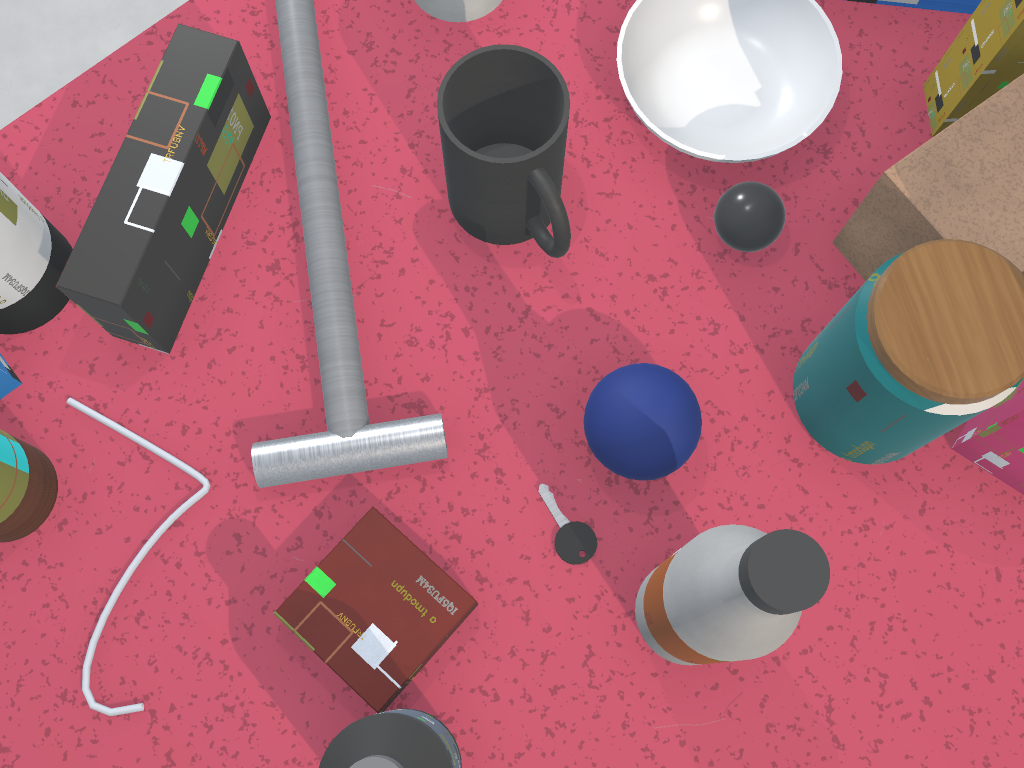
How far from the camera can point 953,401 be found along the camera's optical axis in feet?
1.655

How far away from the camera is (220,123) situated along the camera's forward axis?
0.624 meters

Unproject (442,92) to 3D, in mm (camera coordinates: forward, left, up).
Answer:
(579, 38, 158)

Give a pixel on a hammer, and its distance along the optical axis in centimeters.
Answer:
(331, 296), 63.7 centimeters

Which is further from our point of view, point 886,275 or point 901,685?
point 901,685

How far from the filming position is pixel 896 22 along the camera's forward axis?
718mm

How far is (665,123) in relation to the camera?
686mm

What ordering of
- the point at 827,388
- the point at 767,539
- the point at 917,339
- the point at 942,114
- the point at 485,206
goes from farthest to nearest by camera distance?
the point at 942,114, the point at 485,206, the point at 827,388, the point at 917,339, the point at 767,539

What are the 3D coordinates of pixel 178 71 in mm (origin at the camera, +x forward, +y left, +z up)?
(608, 189, 177)

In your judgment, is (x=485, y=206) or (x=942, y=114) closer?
(x=485, y=206)

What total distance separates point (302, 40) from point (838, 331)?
1.251 feet

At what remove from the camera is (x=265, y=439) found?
25.19 inches

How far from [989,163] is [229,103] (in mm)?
429

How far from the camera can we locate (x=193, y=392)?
0.647 m

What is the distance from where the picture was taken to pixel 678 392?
58.6 centimetres

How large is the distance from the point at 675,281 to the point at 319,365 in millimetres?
225

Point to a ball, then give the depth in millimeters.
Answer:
(749,216), 636 millimeters

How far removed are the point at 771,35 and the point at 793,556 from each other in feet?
1.410

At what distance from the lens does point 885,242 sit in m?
0.621
